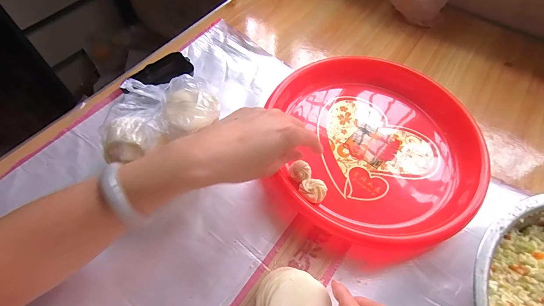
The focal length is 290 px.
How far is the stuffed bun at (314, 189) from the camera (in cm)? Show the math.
Endpoints: (298, 190), (327, 190)
Physical size ≈ 3.7 cm
Size in the image = 327 - 298 = 29 px
Depth = focal length · physical size / size in the image = 290 · 3.7 / 29 = 37.0 cm
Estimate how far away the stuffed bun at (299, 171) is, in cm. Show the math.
Endpoints: (290, 175), (310, 166)
Physical size ≈ 2.9 cm
Size in the image = √((310 - 290)² + (175 - 166)²) = 22 px
Depth = focal length · physical size / size in the image = 290 · 2.9 / 22 = 38.2 cm
